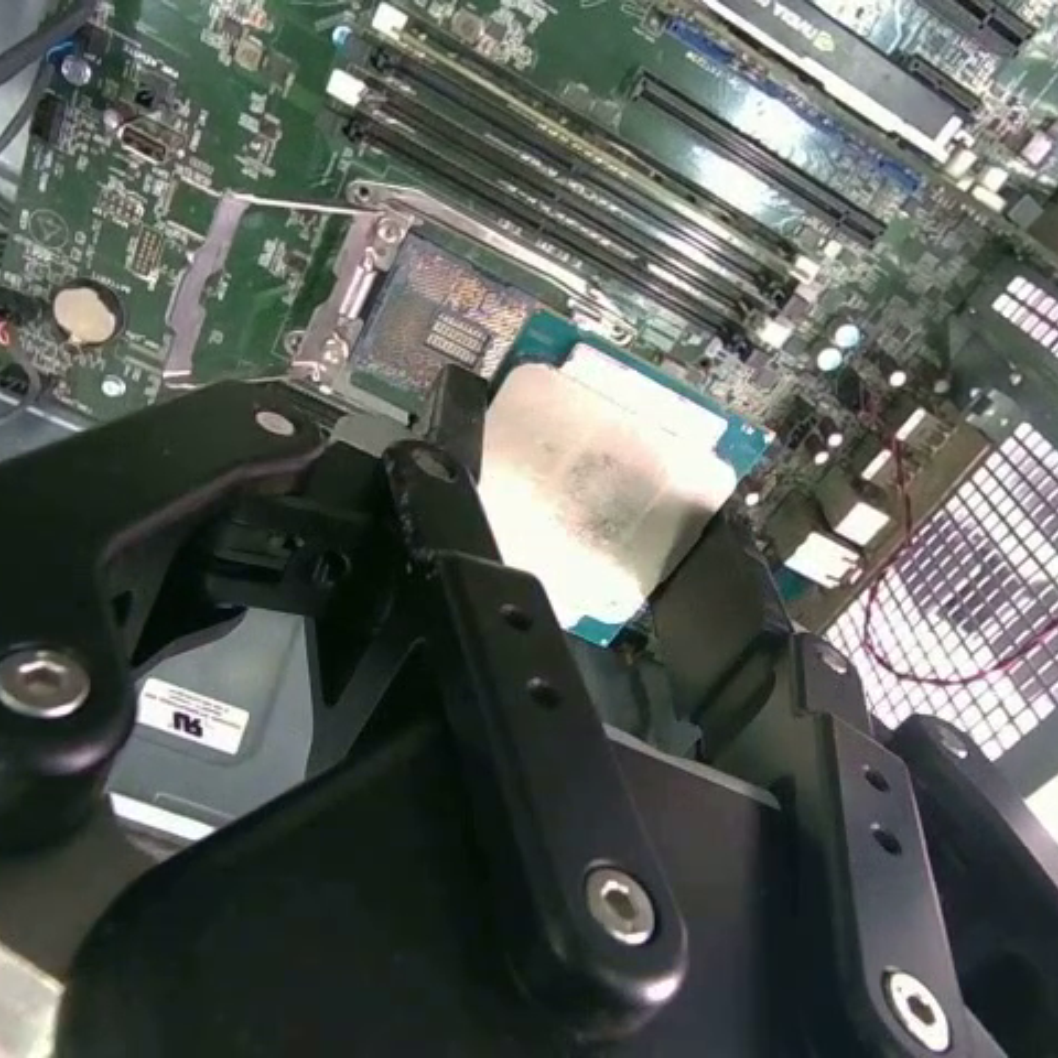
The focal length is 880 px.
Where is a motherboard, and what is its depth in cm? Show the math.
Location: (327, 197)
Endpoints: (7, 255), (997, 255)
Size in the image = 997 − 7 = 990 px
Actual size ≈ 32.5 cm
Depth = focal length × actual size ÷ size in the image = 880 × 32.5 ÷ 990 = 28.9 cm
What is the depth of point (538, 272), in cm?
28.5
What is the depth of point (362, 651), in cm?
10.3
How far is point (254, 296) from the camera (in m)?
0.29
